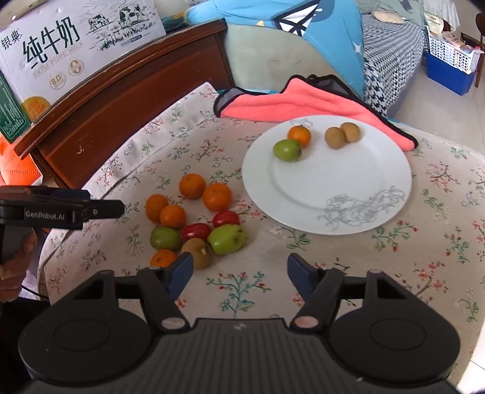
| width across the green fruit at x=228, y=238 | 3.4 centimetres |
| est. distance the green fruit at x=228, y=238 to the plate at x=351, y=189 | 14.1 centimetres |
| which farther the red tomato at x=223, y=218 vs the orange fruit at x=191, y=185 | the orange fruit |
